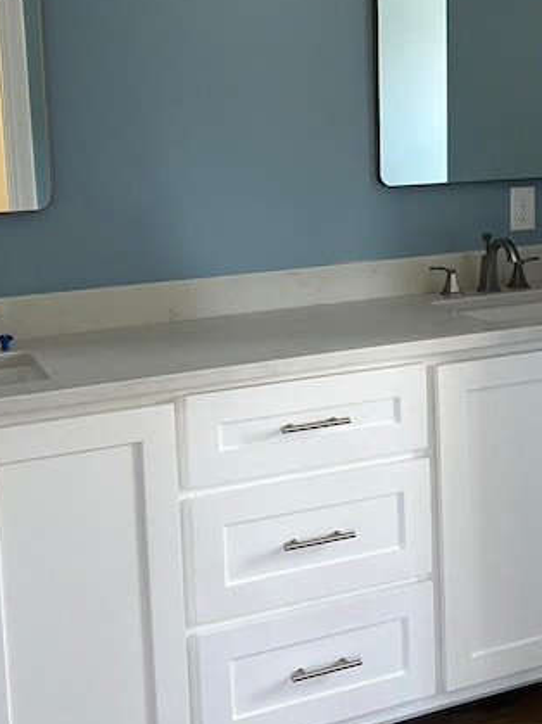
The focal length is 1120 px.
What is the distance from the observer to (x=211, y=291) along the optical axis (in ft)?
8.99

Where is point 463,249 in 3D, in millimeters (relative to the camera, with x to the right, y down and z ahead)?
(522, -304, 2999)

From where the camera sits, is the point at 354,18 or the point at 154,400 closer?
the point at 154,400

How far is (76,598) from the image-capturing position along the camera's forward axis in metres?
2.18

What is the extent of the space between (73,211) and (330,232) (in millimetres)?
655

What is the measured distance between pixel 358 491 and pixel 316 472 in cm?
11

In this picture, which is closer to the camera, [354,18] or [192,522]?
[192,522]

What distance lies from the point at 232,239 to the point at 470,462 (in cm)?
80

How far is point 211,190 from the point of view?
107 inches

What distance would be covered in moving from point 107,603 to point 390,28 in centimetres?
155

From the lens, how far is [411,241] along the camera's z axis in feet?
9.64

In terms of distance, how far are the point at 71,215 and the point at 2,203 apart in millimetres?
163

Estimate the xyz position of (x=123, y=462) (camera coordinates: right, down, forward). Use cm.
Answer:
(-28, 19, 218)

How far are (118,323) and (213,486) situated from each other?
0.59 metres

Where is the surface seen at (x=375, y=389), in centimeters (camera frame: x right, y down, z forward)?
(22, 6, 235)

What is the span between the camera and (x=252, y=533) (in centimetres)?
230

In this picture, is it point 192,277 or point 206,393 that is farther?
point 192,277

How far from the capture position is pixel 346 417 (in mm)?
2336

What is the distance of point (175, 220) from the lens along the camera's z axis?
270 cm

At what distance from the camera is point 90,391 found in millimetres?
2124

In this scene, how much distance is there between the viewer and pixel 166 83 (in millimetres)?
2622
